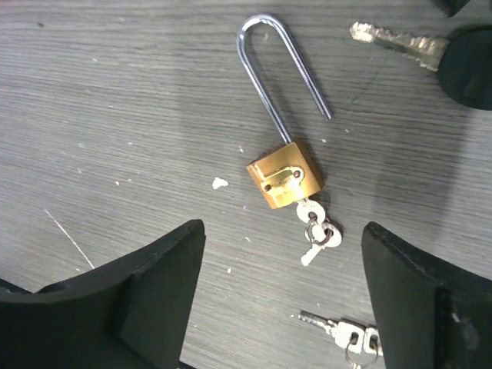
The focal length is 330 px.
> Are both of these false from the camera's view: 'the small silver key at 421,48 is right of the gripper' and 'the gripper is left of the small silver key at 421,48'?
No.
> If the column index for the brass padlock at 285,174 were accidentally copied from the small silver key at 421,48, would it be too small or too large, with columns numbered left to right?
Too large.
